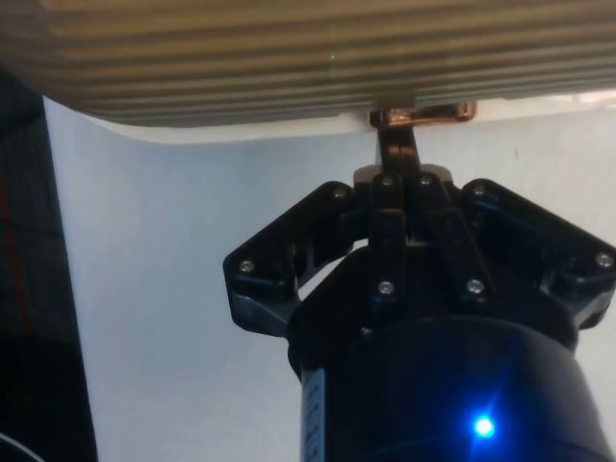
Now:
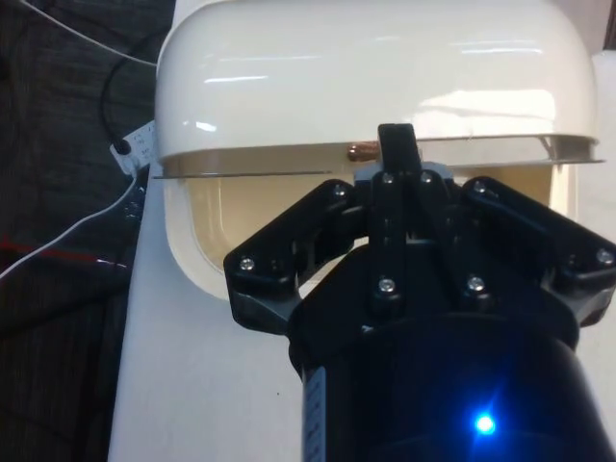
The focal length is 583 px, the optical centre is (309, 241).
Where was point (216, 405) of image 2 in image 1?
[202, 263]
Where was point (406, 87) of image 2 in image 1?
out of view
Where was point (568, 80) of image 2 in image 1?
out of view
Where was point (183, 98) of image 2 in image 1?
out of view
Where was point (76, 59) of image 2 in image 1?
out of view
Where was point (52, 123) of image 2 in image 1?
out of view
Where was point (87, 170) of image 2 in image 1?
out of view
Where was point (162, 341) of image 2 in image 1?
[107, 180]
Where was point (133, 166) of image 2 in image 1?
out of view
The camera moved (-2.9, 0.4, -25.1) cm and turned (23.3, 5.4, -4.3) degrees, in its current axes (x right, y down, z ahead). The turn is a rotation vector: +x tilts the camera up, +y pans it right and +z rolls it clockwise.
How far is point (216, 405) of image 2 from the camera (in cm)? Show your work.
Match in image 1: (202, 263)
Lens distortion: small
With the camera's turn undone = (202, 263) rotated by (-23.3, -5.4, 4.3) degrees = (118, 510)
Parallax in y = 510 - 405 = 105 px
Pixels from centre = 510 - 241 = 269 px
Depth = (focal length × move down - pixels from centre × move ahead) / parallax = (583 × 0.4 - 269 × (-25.1)) / 105 = (233.2 - (-6751.9)) / 105 = 6985.1 / 105 = 66.5 cm
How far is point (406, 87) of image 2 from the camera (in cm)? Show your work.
Match in image 1: out of view, so can't triangulate
Depth by eye ≈ 38.4 cm
